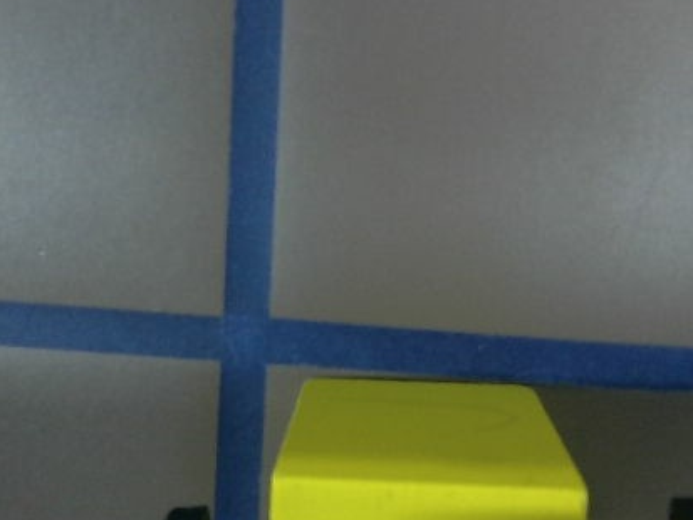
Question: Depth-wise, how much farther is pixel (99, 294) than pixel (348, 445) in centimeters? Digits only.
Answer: 3.7

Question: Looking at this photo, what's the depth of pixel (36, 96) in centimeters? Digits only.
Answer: 16.8

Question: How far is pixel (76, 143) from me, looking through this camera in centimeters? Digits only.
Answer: 16.9

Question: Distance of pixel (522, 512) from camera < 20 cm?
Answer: yes

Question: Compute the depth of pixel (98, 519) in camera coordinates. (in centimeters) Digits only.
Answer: 18.0

